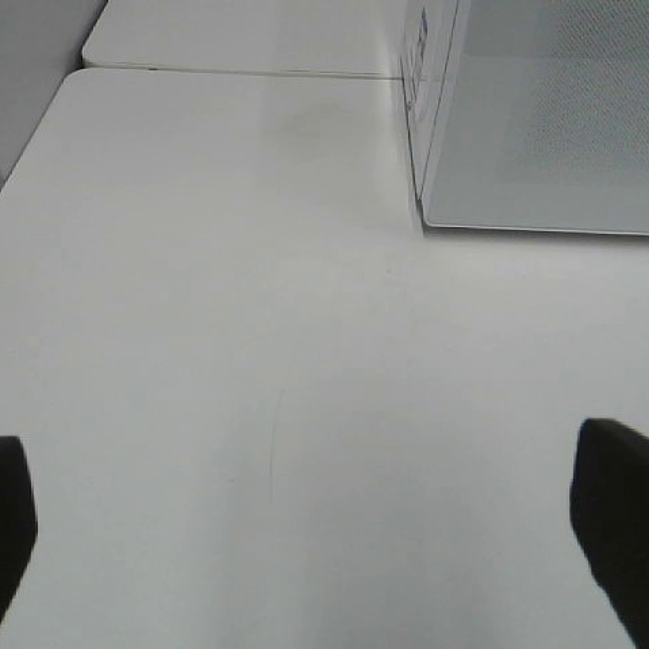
Determine whether the point at (571, 123) is within 70 cm of the end-effector fingertips. (yes/no) yes
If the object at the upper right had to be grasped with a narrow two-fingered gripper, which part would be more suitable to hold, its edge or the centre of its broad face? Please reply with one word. Edge
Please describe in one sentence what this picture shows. The picture shows a mostly empty white surface with a grey, partly perforated object with a white side at the upper right, and dark gripper fingers at the lower left and right edges.
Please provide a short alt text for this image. A nearly bare white work surface viewed from above between two black gripper fingers.
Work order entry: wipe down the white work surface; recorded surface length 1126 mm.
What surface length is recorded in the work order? 1126 mm
